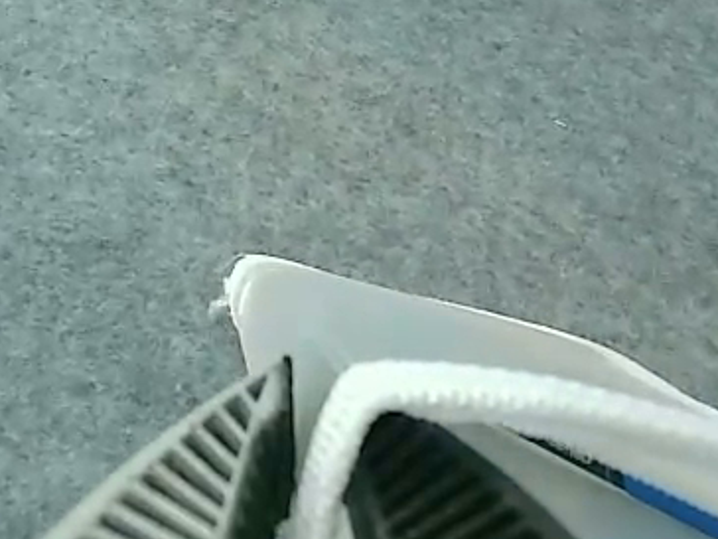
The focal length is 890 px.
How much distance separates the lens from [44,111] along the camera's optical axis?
1.066ft

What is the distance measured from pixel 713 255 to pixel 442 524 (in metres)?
0.268

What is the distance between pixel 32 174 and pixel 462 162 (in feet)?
0.506

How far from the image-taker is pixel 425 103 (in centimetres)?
35.1

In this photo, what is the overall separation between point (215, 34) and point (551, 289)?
0.163 m

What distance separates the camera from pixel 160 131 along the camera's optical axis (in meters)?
0.328

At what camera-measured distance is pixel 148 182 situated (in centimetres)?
31.7

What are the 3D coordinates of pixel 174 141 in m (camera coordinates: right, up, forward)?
(-0.067, 0.046, 0.327)

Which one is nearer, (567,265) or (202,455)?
(202,455)

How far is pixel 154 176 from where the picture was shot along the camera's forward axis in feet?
1.046

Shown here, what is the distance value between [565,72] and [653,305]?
0.358ft

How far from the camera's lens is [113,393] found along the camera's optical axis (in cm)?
27.9

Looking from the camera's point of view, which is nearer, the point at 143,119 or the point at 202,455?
the point at 202,455

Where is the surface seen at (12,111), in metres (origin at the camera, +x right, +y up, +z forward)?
(-0.122, 0.056, 0.323)

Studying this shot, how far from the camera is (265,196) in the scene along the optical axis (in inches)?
12.64

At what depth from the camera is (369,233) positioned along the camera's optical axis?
1.049 ft

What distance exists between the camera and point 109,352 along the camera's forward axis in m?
0.285

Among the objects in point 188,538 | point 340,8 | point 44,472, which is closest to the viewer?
point 188,538

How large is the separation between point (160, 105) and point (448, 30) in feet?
0.403

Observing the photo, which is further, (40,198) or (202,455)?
(40,198)

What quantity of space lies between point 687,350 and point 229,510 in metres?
0.248

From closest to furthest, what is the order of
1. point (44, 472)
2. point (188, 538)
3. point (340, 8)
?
point (188, 538), point (44, 472), point (340, 8)

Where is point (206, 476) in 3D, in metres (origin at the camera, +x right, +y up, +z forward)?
(-0.019, -0.025, 0.109)
